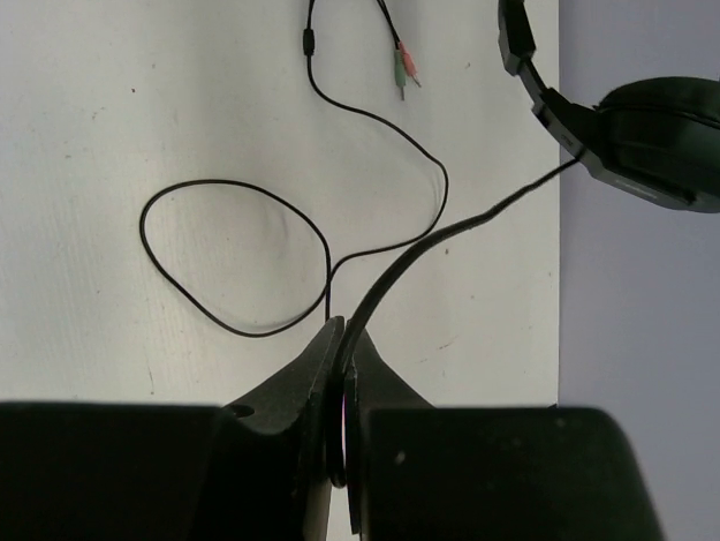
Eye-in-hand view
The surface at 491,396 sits 59 centimeters from the camera.
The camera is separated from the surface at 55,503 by 3 centimeters.
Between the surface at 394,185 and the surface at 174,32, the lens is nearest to the surface at 174,32.
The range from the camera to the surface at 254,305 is 40 centimeters.
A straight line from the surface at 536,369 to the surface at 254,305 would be 44 centimeters long.
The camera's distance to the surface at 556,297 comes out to 64 centimeters.
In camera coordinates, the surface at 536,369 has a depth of 64 centimeters.
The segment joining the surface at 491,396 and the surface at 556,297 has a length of 18 centimeters.
